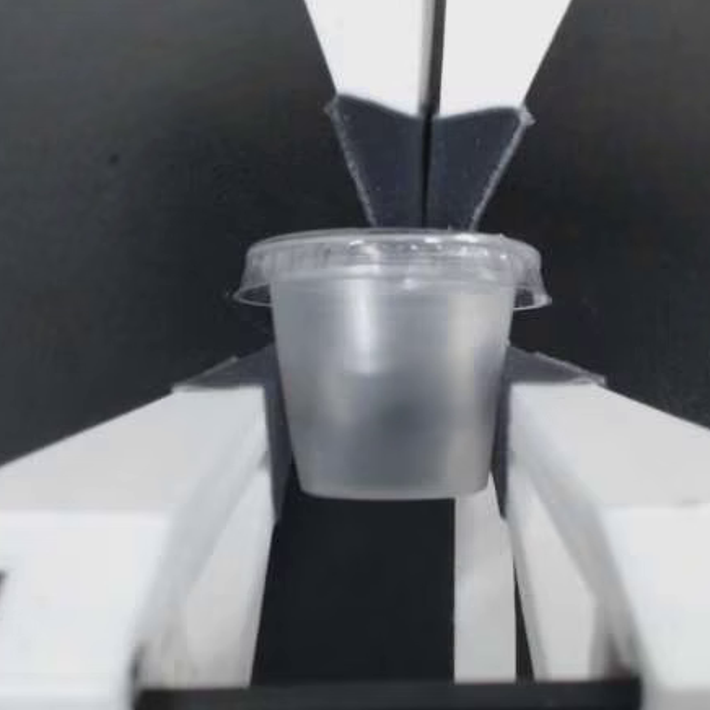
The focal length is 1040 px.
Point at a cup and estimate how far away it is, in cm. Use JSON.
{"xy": [390, 316], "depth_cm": 10.6}
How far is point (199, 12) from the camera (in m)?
0.20
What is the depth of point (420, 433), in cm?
10.9
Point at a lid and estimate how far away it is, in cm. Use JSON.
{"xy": [464, 256], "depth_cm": 10.7}
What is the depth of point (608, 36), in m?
0.20
